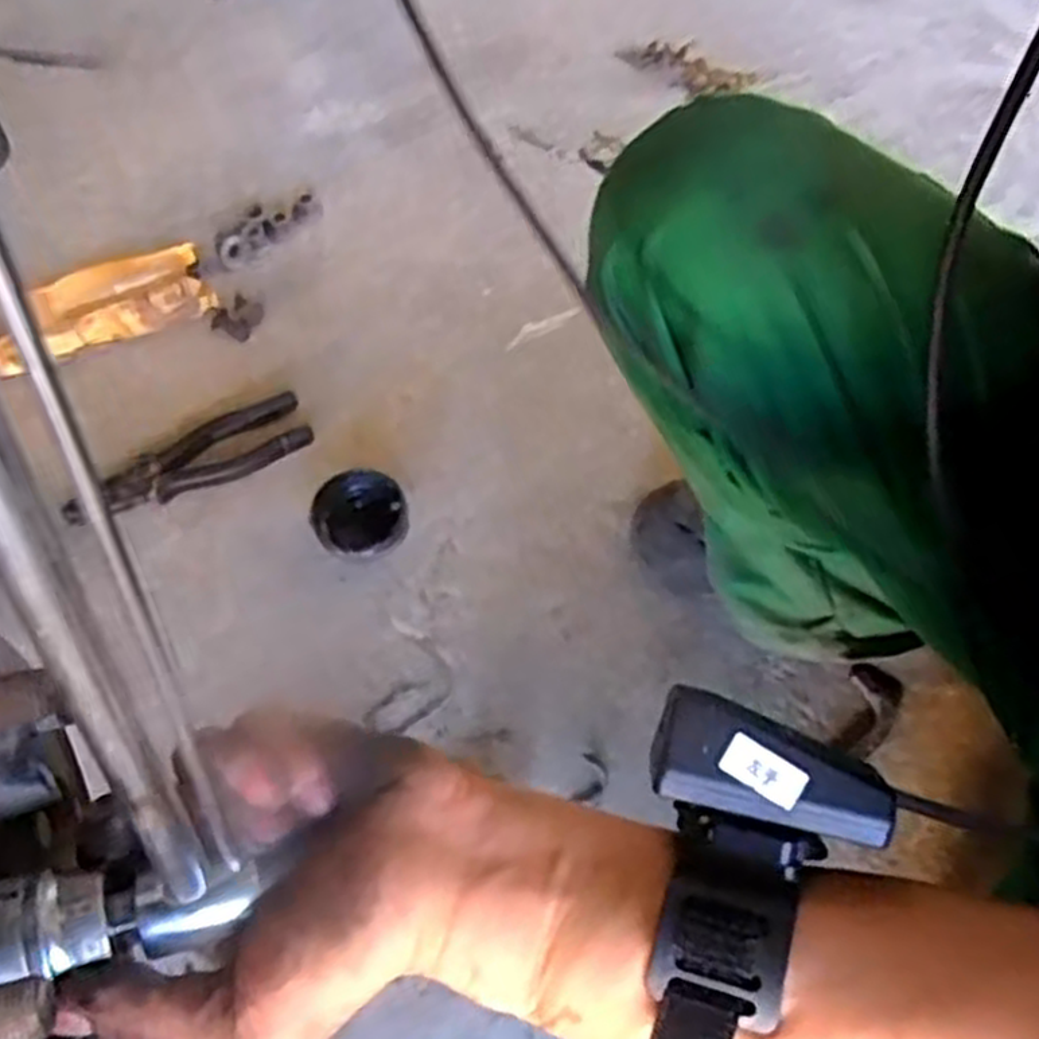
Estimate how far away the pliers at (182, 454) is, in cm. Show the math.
Opposite edges: (65, 521), (307, 424)
Real size parallel to the image plane ≈ 20.8 cm
Size in the image = √((307 - 65)² + (521 - 424)²) = 261 px
Focal length ≈ 980 px
Depth = focal length × real size / size in the image = 980 × 20.8 / 261 = 78.1 cm
